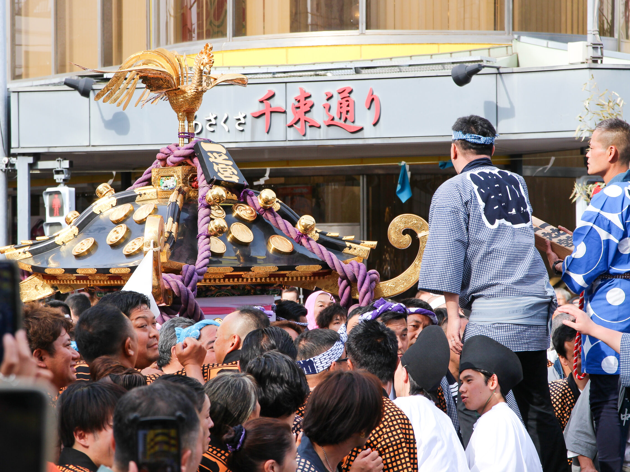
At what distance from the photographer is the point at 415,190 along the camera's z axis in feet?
72.7

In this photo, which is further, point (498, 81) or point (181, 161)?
point (498, 81)

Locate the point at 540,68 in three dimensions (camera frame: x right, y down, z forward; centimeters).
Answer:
(272, -203, 1784)

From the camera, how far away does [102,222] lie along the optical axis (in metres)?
9.41

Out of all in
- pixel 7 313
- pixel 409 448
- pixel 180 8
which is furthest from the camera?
pixel 180 8

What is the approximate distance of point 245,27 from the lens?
21.0 metres

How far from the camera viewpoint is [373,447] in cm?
513

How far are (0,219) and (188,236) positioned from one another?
36.8 feet

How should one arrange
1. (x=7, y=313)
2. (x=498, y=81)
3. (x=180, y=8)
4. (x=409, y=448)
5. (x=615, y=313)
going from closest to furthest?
(x=7, y=313) < (x=409, y=448) < (x=615, y=313) < (x=498, y=81) < (x=180, y=8)

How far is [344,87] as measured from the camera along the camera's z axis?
18971 mm

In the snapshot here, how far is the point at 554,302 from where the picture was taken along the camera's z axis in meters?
5.97

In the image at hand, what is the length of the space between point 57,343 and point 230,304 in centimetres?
409

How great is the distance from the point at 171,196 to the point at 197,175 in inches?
16.4

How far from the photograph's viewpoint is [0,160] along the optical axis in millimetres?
20058

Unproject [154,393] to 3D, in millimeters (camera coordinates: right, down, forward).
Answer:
(-296, 292, 2731)

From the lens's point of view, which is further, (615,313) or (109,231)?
(109,231)

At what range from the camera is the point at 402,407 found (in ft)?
18.3

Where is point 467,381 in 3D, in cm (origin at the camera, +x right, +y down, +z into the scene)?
(58, 56, 567)

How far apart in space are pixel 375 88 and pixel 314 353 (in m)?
12.8

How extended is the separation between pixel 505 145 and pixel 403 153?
202cm

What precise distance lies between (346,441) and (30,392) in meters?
3.79

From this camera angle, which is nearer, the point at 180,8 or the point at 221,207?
the point at 221,207

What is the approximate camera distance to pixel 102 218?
9478 mm
